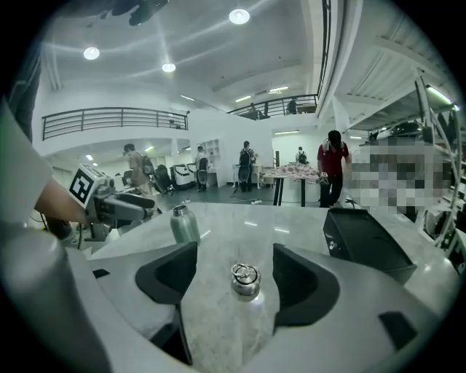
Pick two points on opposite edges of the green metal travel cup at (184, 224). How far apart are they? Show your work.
Real span ~ 7.3 cm
Endpoints: (171, 228), (197, 221)
Span in pixels = sqrt((197 - 171)**2 + (228 - 221)**2) = 27 px
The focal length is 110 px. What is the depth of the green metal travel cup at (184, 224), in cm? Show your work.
Depth = focal length * real span / span in pixels = 110 * 7.3 / 27 = 29.7 cm
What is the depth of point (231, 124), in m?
3.955
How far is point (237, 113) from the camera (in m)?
5.423
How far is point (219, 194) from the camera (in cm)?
348.5
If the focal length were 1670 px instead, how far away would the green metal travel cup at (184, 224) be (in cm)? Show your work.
Depth = focal length * real span / span in pixels = 1670 * 7.3 / 27 = 451.5 cm
